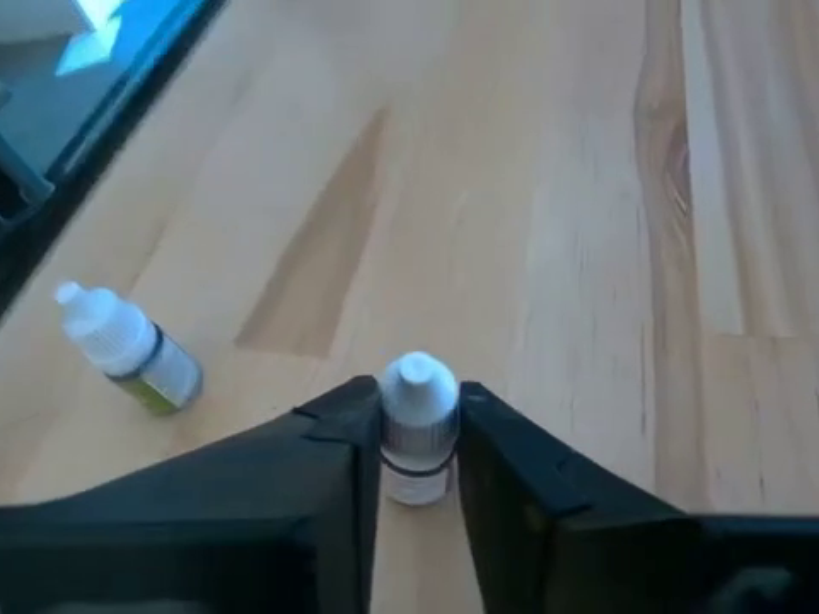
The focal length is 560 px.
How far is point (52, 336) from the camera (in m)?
0.19
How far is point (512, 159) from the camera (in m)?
0.18
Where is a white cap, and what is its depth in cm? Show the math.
Pixel: (110, 326)
Edge pixels: (63, 282), (143, 362)
Apparent span = sqrt((143 - 63)**2 + (362 - 282)**2) = 113 px
True span ~ 2.7 cm
Depth = focal length * true span / apparent span = 560 * 2.7 / 113 = 13.4 cm
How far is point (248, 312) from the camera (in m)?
0.17
